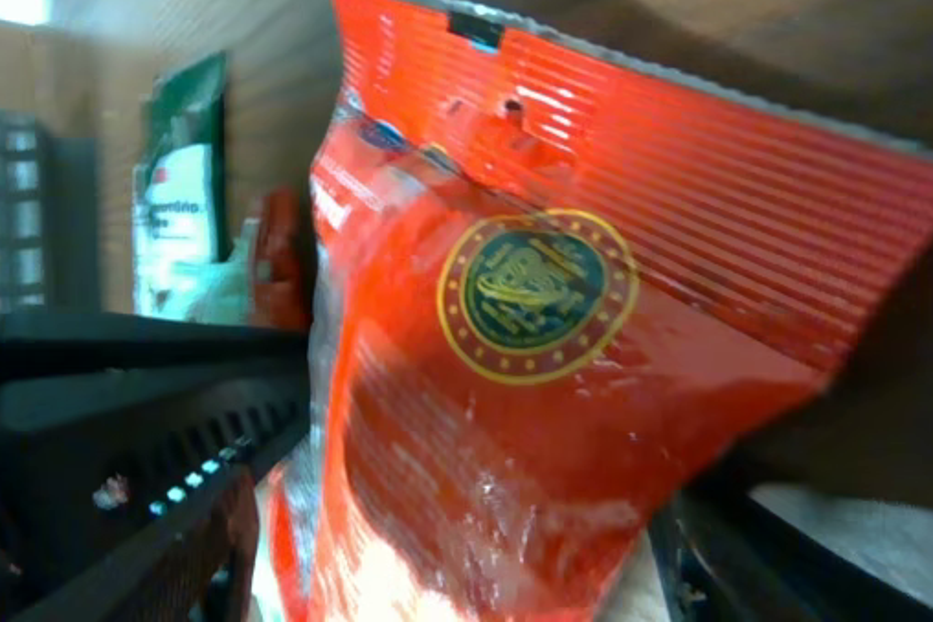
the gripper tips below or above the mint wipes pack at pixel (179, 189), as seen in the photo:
Below.
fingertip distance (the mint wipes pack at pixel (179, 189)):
0.210 m.
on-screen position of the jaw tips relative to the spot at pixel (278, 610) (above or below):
Above.
